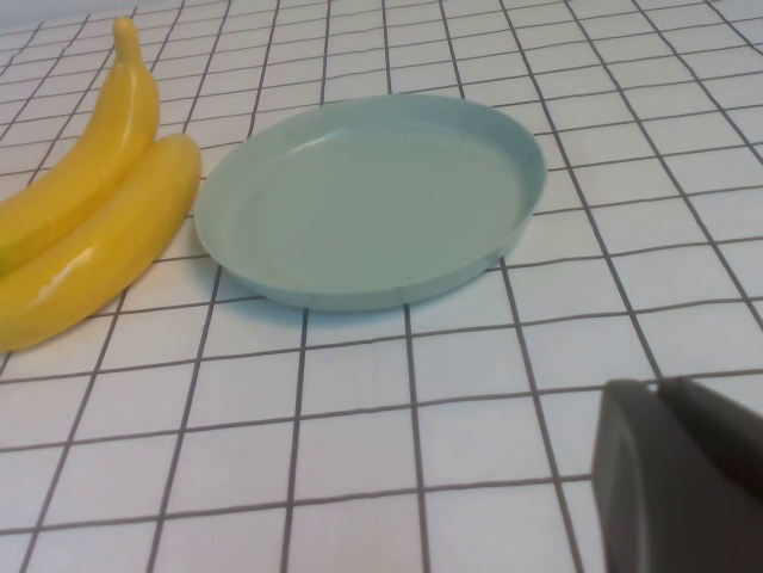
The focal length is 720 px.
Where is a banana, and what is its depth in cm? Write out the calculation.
Location: (84, 271)
Opposite edges: (79, 226), (129, 282)
Size in the image = √((129 − 79)² + (282 − 226)²) = 75 px
Real size ≈ 3.7 cm
Depth = focal length × real size / size in the image = 720 × 3.7 / 75 = 35.5 cm
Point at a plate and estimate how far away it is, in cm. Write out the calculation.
Location: (366, 203)
Opposite edges: (198, 234), (543, 172)
Size in the image = √((543 − 198)² + (234 − 172)²) = 351 px
Real size ≈ 18.4 cm
Depth = focal length × real size / size in the image = 720 × 18.4 / 351 = 37.7 cm
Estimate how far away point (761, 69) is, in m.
0.469
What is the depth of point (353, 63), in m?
0.555
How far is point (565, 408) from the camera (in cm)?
28.2
